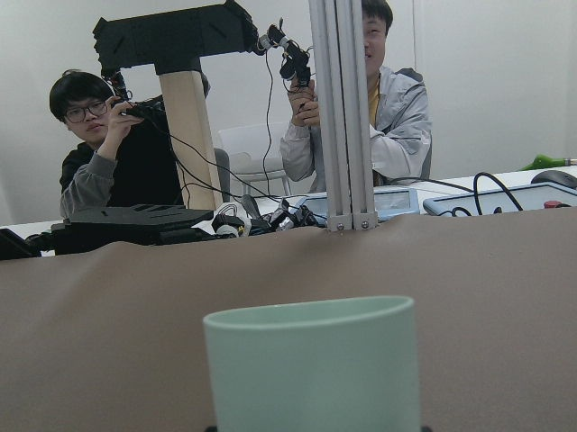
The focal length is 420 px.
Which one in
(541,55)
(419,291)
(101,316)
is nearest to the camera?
(419,291)

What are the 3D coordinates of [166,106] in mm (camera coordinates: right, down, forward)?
(-340, -311, 1163)

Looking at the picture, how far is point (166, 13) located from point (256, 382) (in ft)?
3.813

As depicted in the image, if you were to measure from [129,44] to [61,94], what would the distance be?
16.34 inches

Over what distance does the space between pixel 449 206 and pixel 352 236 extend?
0.418 m

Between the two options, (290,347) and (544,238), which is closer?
(290,347)

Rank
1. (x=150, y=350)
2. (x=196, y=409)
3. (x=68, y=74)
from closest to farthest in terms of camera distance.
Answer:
(x=196, y=409)
(x=150, y=350)
(x=68, y=74)

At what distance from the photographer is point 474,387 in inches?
10.35

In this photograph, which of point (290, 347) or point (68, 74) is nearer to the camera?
point (290, 347)

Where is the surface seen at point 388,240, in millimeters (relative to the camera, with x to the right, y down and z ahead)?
(124, 28, 526)

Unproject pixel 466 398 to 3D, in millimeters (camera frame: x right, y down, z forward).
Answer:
(108, 110, 255)

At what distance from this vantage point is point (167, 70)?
44.57 inches

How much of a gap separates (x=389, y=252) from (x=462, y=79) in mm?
2141

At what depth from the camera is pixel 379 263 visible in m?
0.464

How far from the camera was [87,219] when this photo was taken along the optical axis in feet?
2.290

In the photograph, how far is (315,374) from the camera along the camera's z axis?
0.123 m

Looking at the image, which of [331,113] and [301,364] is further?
[331,113]

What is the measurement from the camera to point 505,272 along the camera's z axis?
0.407 meters

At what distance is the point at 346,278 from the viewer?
437 mm

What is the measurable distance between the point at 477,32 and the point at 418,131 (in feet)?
4.106

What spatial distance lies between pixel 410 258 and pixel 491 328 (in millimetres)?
152

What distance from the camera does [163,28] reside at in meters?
1.096

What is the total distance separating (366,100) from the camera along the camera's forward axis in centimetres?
52.2
